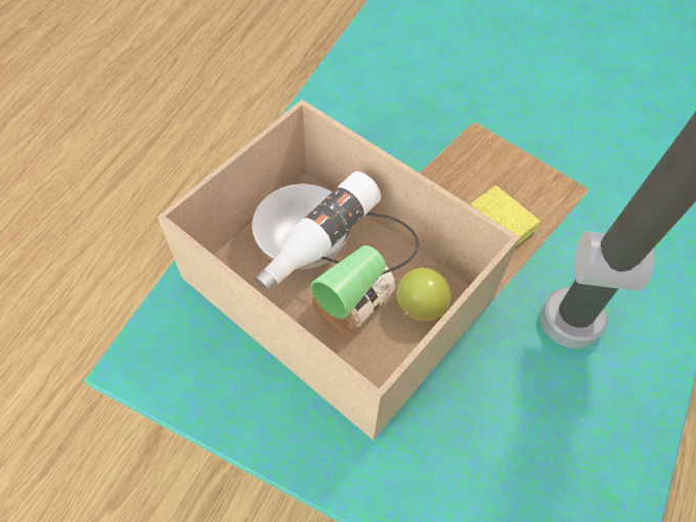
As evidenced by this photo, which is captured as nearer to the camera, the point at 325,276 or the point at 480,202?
the point at 325,276

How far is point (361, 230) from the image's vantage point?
107.8cm

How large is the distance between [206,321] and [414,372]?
0.347m

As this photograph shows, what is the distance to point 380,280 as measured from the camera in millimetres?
942

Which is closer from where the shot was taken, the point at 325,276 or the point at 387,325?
the point at 325,276

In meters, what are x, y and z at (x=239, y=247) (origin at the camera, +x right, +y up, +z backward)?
(-0.180, 0.023, -1.058)

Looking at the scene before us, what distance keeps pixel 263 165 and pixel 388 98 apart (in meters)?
0.358

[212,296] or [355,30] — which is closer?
[212,296]

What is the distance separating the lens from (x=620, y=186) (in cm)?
113.9

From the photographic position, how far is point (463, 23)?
1368 mm

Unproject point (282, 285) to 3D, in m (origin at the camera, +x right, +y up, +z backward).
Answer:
(-0.105, -0.039, -1.020)

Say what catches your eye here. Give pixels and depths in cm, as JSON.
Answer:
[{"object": "bottle", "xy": [322, 228], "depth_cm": 92.0}, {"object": "sponge", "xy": [506, 212], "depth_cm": 105.8}, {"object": "cup", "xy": [348, 282], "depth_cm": 85.4}]

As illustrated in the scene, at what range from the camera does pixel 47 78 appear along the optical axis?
7.148 feet

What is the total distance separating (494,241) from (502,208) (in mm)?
175

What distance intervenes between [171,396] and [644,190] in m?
0.676

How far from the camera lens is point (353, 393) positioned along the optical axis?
0.808 meters

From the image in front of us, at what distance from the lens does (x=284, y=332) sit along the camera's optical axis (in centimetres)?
84.0

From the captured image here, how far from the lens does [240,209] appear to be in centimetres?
103.5
